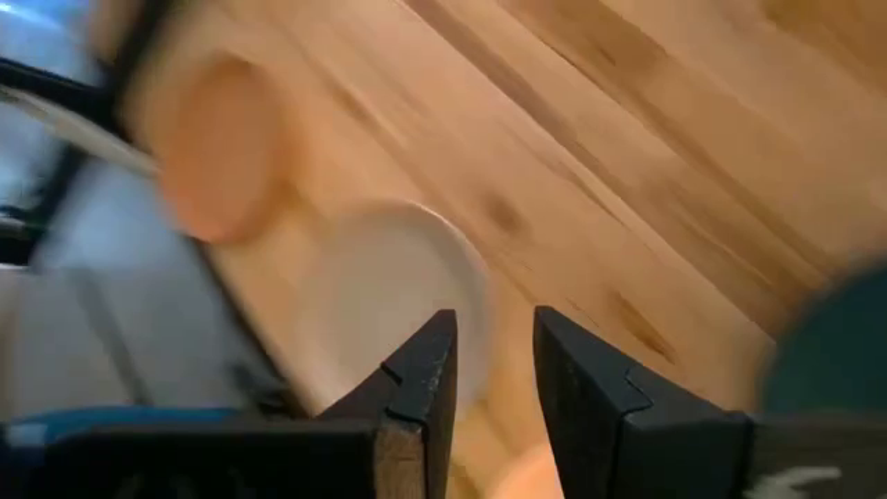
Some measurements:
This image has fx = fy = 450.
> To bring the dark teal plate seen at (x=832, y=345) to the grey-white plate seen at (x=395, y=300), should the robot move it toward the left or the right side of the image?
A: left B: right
A
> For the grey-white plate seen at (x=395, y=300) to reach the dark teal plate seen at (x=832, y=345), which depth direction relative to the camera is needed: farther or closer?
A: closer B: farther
A
